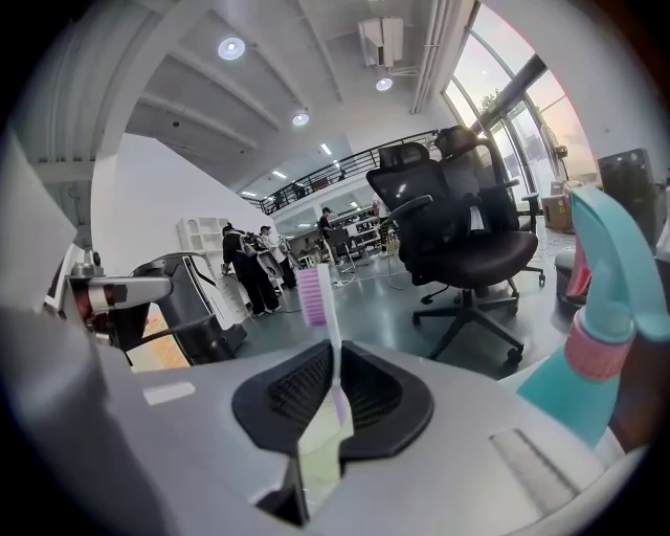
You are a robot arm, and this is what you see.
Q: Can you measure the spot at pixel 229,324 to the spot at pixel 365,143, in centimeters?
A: ~640.3 centimeters
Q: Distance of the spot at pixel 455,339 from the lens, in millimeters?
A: It's roughly 643 millimeters from the lens.
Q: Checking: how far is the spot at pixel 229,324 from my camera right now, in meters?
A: Estimated at 1.296 meters.
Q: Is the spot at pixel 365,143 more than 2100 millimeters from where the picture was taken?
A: Yes.
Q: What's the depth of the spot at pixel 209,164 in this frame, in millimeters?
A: Somewhere near 4695 millimeters.
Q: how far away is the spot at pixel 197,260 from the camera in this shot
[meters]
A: The camera is 1.166 meters from the spot at pixel 197,260.
